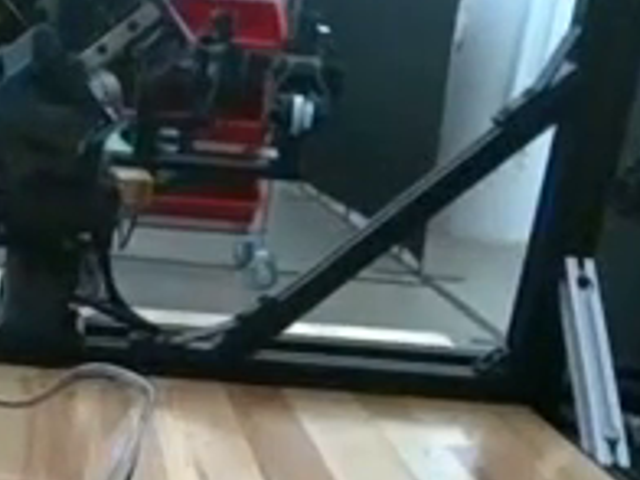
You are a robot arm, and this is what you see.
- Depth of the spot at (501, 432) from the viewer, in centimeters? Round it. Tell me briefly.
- Relative to the camera, the spot at (501, 432) sits at a depth of 76 centimeters.
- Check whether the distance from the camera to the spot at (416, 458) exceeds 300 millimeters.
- yep
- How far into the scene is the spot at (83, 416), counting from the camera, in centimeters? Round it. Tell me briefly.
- The spot at (83, 416) lies at roughly 65 centimeters from the camera.
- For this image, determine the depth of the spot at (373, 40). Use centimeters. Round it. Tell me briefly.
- The z-distance from the camera to the spot at (373, 40) is 543 centimeters.
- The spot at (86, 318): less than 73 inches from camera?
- yep
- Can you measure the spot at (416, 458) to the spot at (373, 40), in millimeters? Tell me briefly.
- The estimated distance from the spot at (373, 40) to the spot at (416, 458) is 4875 millimeters.
